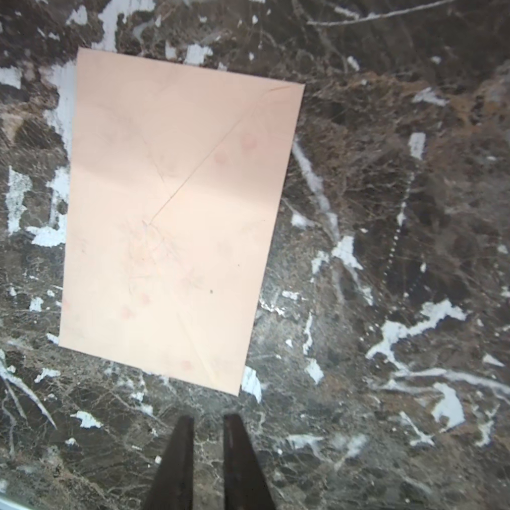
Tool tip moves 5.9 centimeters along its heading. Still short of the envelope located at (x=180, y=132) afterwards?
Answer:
yep
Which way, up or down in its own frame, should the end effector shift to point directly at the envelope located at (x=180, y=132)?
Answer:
up
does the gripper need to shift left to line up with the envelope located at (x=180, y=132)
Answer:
yep
